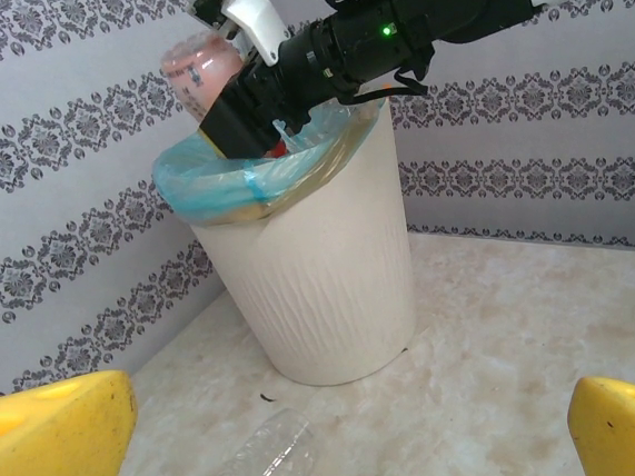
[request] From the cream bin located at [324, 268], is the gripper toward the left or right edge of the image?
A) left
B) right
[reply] B
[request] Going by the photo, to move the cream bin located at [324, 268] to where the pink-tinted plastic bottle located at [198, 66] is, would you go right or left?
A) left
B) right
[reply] A
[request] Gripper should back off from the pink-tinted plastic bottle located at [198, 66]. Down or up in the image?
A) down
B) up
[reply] A
